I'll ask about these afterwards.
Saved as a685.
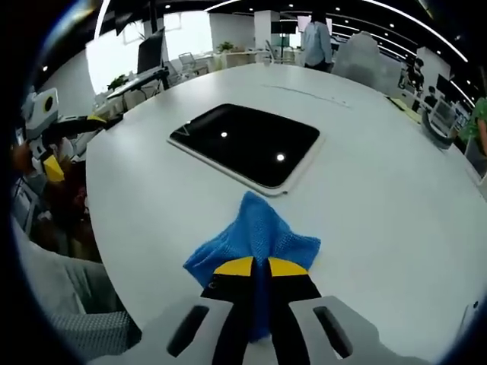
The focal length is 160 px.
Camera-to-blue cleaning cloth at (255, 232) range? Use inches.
5.0 in
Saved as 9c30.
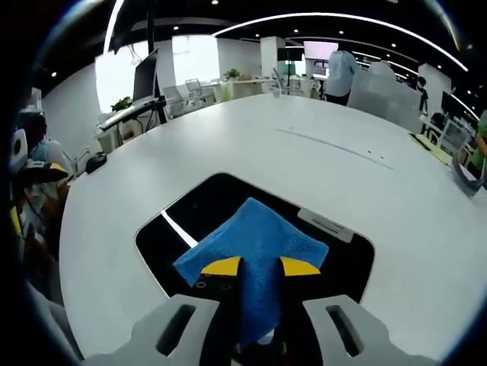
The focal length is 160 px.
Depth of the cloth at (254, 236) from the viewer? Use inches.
5.1 in
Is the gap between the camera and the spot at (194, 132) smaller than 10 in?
No
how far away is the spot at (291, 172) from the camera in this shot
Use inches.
9.5 in
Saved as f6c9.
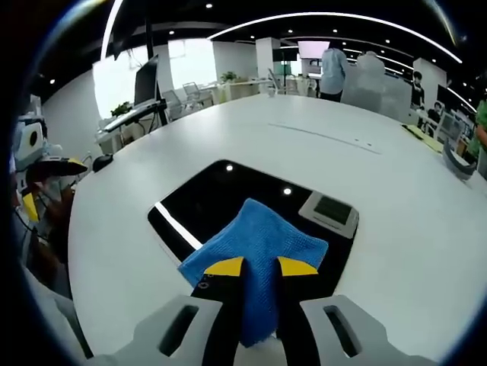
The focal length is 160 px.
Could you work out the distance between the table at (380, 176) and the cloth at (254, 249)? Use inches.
9.8 in
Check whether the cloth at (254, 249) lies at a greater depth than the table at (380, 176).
No
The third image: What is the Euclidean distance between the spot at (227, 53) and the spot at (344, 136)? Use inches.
243.4 in
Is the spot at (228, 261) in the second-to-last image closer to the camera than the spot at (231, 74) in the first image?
Yes
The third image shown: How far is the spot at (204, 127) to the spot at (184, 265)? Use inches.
17.2 in
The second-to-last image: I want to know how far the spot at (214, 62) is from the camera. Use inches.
159.8 in
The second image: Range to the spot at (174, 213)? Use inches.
7.1 in
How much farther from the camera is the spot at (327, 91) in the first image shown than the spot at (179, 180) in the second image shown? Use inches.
7.6 in
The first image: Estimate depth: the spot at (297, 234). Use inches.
5.6 in
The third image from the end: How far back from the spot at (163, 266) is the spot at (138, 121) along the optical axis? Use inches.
9.6 in
